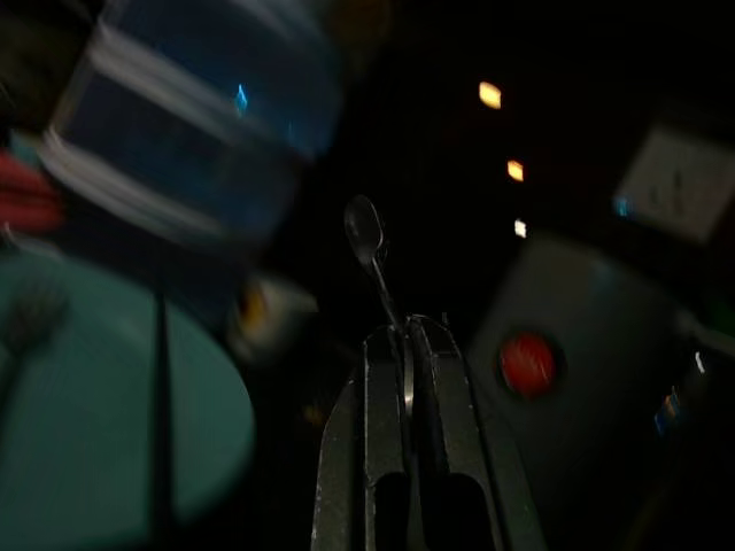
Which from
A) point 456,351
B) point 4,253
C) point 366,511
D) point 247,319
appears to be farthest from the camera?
point 247,319

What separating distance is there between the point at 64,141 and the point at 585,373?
450 millimetres

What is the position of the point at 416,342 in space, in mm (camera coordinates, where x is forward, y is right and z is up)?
(92, 10, -15)

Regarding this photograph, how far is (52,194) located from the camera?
0.350 metres

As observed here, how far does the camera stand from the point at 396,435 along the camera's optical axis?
0.073 m

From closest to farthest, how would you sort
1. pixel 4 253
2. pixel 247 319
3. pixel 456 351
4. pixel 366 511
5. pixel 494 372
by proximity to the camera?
pixel 366 511
pixel 456 351
pixel 4 253
pixel 494 372
pixel 247 319

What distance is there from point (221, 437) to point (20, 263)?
6.39 inches

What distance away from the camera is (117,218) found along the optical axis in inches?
15.68

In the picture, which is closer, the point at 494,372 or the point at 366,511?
the point at 366,511

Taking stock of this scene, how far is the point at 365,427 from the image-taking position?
75 mm

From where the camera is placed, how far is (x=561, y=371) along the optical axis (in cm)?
30.7

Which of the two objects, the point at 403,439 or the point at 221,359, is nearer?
the point at 403,439

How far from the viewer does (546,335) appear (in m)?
0.321

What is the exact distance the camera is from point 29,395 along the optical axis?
0.183m

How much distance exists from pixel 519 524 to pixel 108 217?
42.0 centimetres

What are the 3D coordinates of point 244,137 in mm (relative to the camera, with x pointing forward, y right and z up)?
(429, -114, 120)

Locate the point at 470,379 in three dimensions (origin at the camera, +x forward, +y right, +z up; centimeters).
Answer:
(8.2, 1.8, -2.0)

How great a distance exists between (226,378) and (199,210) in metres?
0.224

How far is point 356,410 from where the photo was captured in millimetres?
79

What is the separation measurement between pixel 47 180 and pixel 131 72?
0.114m

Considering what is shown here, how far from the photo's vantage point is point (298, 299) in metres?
0.472

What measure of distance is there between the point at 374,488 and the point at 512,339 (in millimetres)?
294

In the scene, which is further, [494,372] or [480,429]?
[494,372]
